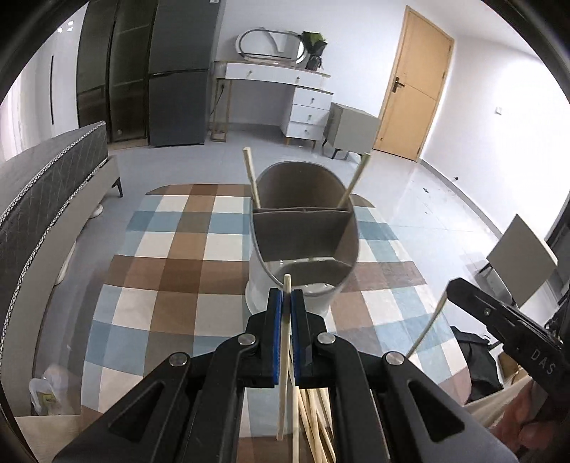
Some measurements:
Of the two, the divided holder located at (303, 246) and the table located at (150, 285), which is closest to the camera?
the divided holder
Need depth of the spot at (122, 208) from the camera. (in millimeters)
887 mm
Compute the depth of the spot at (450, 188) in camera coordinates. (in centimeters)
218.5 cm
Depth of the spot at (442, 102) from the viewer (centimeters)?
196.1 cm
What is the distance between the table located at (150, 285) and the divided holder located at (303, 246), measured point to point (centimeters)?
22.8 cm
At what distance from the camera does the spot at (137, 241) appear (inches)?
13.0 in
